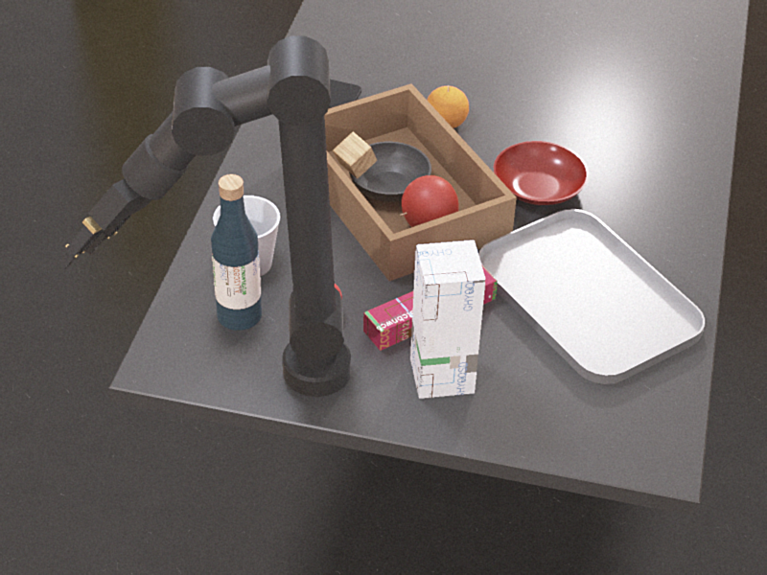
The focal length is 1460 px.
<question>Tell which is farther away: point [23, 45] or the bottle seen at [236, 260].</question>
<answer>Point [23, 45] sits farther back.</answer>
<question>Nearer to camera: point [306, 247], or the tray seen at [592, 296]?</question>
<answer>point [306, 247]</answer>
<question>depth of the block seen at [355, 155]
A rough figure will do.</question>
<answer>It's 7 feet away.</answer>
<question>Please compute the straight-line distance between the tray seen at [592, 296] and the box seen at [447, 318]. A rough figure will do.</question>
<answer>Close to 1 foot.</answer>
